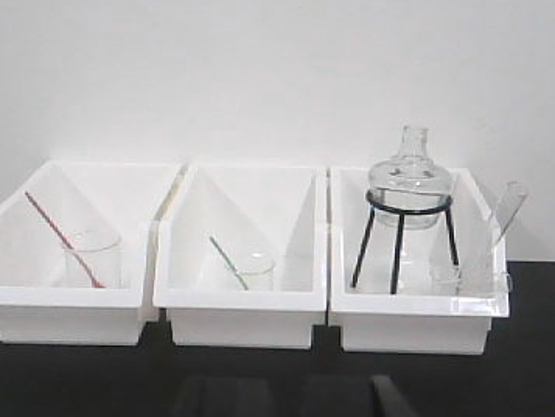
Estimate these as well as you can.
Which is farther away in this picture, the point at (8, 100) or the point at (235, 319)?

The point at (8, 100)

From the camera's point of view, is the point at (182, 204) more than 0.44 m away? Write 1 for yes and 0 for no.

1

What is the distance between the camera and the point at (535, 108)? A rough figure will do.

0.83 m

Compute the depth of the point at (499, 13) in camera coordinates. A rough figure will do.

0.79 m

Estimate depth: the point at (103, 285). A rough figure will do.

0.75 m

